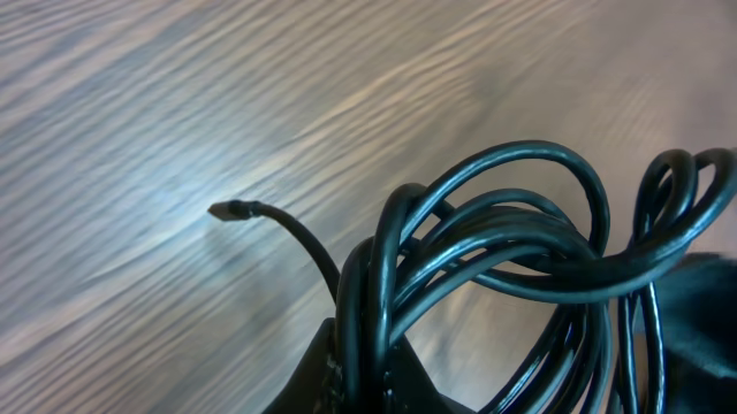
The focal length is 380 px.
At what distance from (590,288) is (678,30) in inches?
23.54

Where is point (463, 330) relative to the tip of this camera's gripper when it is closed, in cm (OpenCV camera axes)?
(7.1, 5.8, 18.4)

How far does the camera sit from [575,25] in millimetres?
408

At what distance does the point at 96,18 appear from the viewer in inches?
8.64

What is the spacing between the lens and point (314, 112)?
0.868 ft

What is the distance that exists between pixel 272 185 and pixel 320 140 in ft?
0.16

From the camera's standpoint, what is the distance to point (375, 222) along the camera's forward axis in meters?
0.27

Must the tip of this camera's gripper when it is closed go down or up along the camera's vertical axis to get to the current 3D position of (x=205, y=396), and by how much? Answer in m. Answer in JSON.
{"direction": "down", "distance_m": 0.071}

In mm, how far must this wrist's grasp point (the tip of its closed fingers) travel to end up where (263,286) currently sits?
149

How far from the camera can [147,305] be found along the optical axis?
0.666ft

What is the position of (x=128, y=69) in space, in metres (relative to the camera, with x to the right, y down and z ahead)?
(-0.144, -0.082, 0.221)

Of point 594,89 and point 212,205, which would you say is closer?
point 212,205

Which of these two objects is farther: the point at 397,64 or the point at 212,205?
the point at 397,64

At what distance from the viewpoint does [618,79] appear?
0.42m

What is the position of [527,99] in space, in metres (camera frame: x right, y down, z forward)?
(0.151, -0.103, 0.355)

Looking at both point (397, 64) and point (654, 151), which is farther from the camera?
point (654, 151)

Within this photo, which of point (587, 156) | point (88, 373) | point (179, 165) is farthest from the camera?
point (587, 156)

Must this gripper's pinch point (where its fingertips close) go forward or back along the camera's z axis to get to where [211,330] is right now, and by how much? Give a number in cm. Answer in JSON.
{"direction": "forward", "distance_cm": 11.8}

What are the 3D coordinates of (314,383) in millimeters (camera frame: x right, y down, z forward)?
(-9, 29, 62)

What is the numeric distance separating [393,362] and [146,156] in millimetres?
207

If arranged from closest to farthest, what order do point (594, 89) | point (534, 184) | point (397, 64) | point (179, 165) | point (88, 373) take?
point (88, 373) → point (179, 165) → point (397, 64) → point (534, 184) → point (594, 89)

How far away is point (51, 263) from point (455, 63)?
31.6 centimetres

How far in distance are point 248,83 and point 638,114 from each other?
42.8cm

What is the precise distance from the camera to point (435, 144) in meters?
0.30

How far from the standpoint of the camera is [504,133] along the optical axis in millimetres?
334

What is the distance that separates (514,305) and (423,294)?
248 millimetres

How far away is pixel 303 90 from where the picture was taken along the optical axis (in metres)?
0.26
